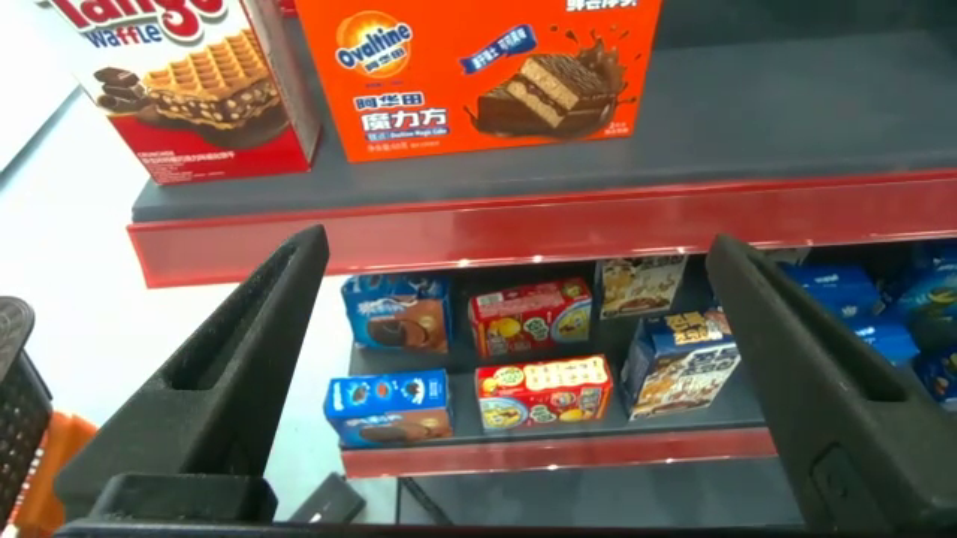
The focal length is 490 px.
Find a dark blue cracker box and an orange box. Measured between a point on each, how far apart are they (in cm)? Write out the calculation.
Dark blue cracker box: pixel (386, 410), depth ≈ 50.1 cm
Orange box: pixel (464, 75), depth ≈ 24.5 cm
Gap in the image plane ≈ 25.4 cm
Depth gap = 50.1 - 24.5 = 25.6 cm
Straight-line distance = √(gap in the image plane² + depth gap²) = √(25.4² + 25.6²) = 36.1 cm
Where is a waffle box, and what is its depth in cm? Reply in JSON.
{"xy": [184, 62], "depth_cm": 22.5}
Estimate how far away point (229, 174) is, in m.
0.273
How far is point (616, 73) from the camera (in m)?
0.251
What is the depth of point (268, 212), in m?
0.263
